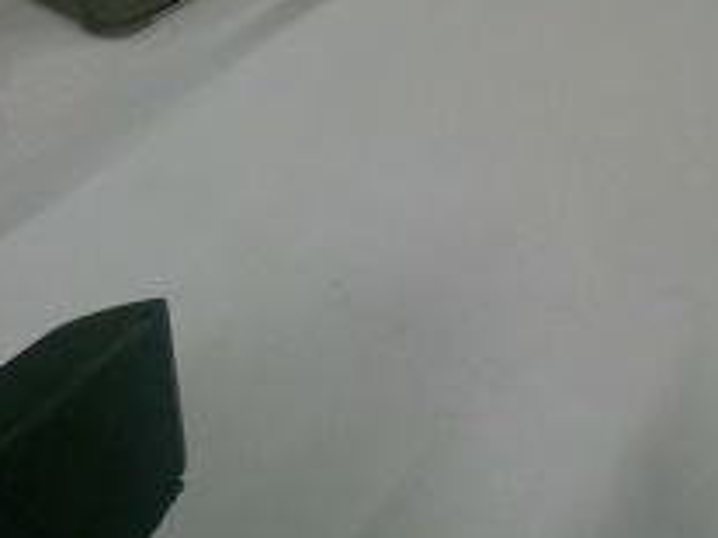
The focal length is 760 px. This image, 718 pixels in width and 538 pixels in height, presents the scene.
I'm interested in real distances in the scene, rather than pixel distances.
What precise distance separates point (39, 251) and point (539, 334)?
0.11 m

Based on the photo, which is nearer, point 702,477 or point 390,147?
point 702,477

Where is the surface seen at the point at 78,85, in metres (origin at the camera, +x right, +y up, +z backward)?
(-0.072, 0.048, -0.209)

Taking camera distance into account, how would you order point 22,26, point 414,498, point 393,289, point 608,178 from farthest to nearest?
point 22,26
point 608,178
point 393,289
point 414,498

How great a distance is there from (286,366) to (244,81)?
91 mm

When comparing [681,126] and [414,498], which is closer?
[414,498]

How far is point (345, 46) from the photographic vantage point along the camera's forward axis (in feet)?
0.73

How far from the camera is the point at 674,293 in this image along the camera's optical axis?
0.17 metres

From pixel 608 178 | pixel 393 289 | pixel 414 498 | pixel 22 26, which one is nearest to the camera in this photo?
pixel 414 498

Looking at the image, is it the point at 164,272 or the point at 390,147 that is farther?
the point at 390,147

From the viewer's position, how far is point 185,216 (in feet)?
0.59

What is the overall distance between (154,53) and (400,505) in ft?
0.47

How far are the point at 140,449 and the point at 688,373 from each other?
115mm

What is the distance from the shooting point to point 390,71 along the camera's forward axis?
214mm

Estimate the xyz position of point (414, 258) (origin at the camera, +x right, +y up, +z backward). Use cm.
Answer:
(1.3, 0.2, -17.2)

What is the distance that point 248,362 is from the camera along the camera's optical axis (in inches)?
6.12

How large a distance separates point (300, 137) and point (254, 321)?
5.7cm

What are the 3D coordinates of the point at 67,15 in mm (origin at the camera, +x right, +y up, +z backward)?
(-80, 71, -227)

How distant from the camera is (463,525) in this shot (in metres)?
0.13

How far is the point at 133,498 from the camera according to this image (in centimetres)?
8.2

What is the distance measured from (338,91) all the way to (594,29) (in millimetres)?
86

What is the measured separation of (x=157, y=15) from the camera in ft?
0.75

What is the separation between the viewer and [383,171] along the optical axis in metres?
0.19
